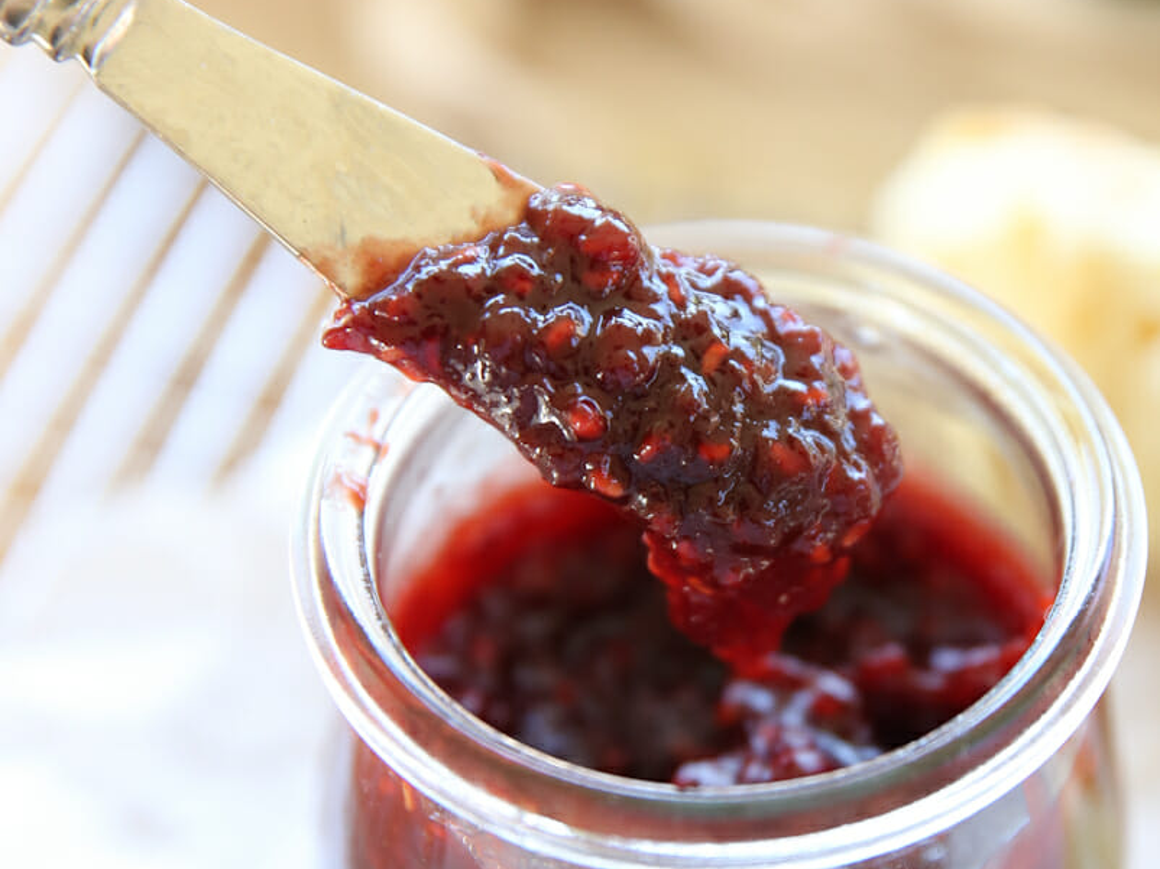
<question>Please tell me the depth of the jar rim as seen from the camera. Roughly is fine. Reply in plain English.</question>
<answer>246 millimeters from the camera.</answer>
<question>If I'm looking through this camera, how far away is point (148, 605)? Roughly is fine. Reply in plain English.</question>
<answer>Its depth is about 345 millimeters.</answer>
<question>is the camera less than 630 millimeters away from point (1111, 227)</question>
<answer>yep</answer>
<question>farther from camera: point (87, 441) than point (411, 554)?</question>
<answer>yep</answer>
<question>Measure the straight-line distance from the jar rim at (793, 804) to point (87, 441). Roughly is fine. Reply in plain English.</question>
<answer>It's about 158 millimeters.</answer>
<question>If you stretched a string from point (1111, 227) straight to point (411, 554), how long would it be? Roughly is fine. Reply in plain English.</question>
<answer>Approximately 99 millimeters.</answer>
